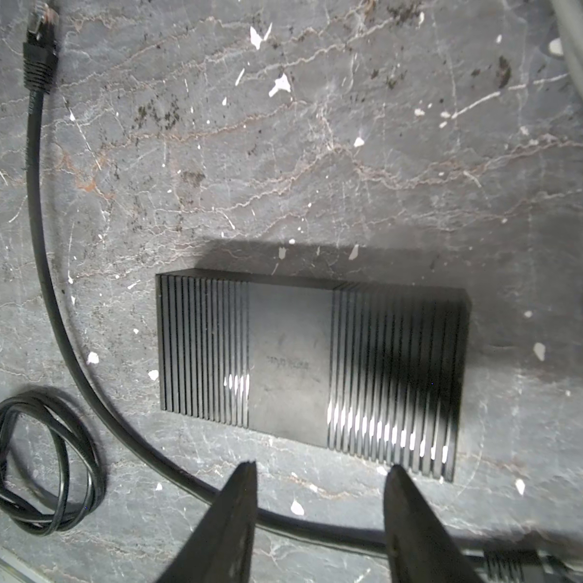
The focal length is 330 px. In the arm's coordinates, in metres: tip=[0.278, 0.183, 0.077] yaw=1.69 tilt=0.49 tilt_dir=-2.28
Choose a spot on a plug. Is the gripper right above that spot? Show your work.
Plug: at (41, 51)
Going straight down, the gripper lands at: (352, 412)
Offset right in the picture ~ -0.187 m
Offset up in the picture ~ 0.167 m
Picture right, in the arm's axes = (cos(yaw), sin(yaw)) = (cos(1.69), sin(1.69)) = (-0.119, 0.993)
Picture up, in the arm's axes = (-sin(yaw), cos(yaw)) = (-0.993, -0.119)
Move = offset right * picture right + offset up * picture up = -0.187 * (-0.119, 0.993) + 0.167 * (-0.993, -0.119) = (-0.144, -0.206) m
Goal = tip + move = (0.278, 0.183) + (-0.144, -0.206) = (0.134, -0.023) m
Distance to move = sqrt((-0.144)**2 + (-0.206)**2) = 0.251 m
Lined up (within 0.02 m)? 0.251 >= 0.02, so no
